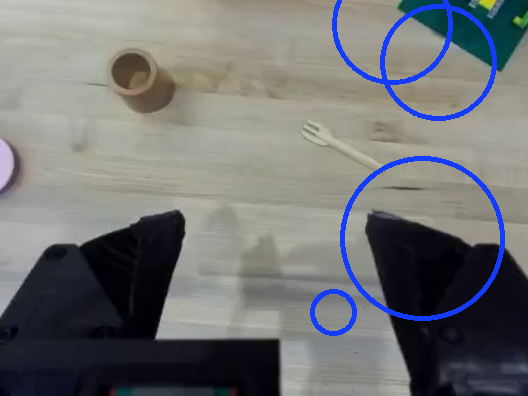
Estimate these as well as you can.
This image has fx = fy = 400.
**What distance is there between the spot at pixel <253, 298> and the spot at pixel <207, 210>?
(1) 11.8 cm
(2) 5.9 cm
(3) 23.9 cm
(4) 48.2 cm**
1

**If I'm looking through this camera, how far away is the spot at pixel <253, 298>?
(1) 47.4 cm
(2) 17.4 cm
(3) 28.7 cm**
1

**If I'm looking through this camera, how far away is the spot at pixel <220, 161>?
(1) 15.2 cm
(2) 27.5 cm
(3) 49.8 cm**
3

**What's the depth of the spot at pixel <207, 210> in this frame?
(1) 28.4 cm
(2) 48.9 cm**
2

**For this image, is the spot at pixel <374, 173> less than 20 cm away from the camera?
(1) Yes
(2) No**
2

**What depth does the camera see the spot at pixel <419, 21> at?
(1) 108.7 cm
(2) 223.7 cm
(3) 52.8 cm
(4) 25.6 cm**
3

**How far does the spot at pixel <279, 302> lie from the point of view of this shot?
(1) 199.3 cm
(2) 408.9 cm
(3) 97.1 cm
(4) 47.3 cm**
4

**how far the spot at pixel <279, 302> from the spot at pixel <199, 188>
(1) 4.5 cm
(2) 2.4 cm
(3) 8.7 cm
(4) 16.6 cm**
4

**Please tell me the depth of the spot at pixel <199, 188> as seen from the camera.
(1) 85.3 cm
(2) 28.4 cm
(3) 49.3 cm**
3

